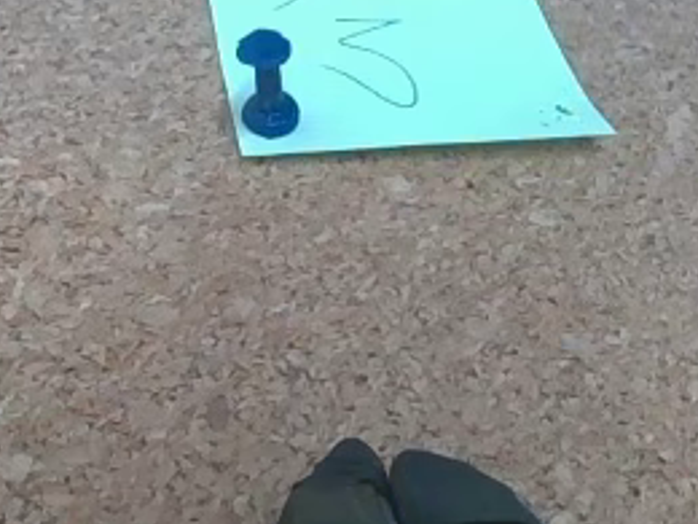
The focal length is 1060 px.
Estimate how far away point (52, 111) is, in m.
0.136
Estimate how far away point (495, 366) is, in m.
0.119
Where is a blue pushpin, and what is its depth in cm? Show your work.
Location: (264, 49)
Edge pixels: (263, 30), (272, 137)
Apparent size = sqrt((272 - 263)**2 + (137 - 30)**2) = 107 px
True size ~ 1.4 cm
Depth = focal length * true size / apparent size = 1060 * 1.4 / 107 = 13.9 cm
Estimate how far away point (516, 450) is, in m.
0.112
